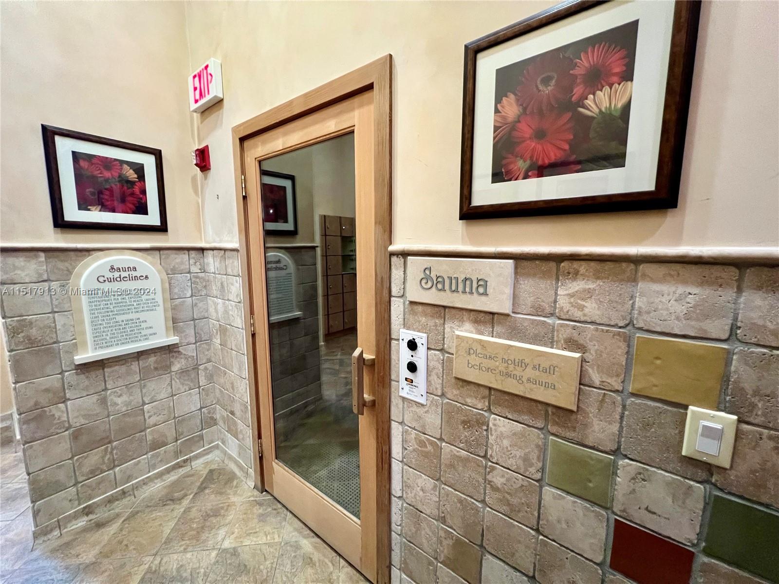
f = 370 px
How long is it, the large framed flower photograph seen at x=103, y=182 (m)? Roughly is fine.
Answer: 0.6 meters
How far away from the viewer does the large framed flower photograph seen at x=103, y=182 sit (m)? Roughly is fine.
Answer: 1.5 meters
